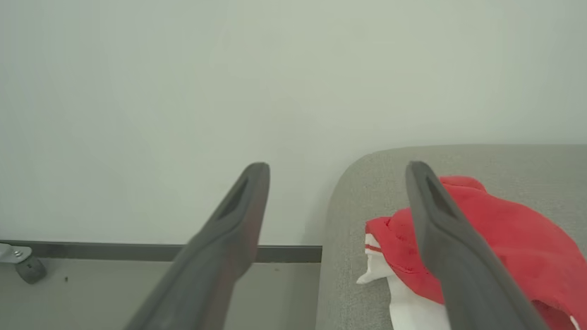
[request] Looking from the camera, how much further away is pixel (212, 152) than pixel (455, 247)?
Options: 848 mm | 569 mm
[reply] 569 mm
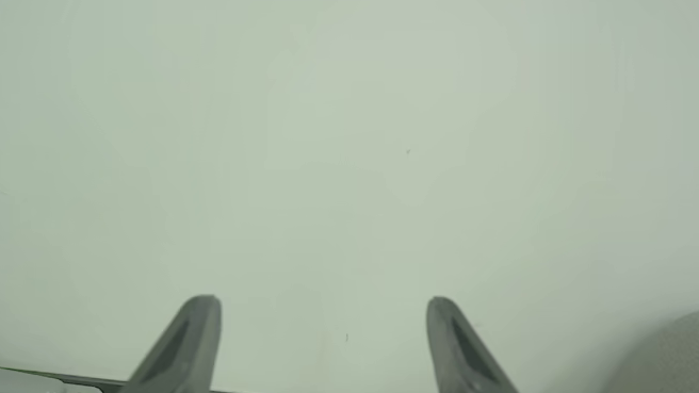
[request] Looking from the camera, how much further away is pixel (641, 288) than pixel (97, 99)?
Options: 61 mm | 134 mm | 292 mm | 636 mm
[reply] 134 mm
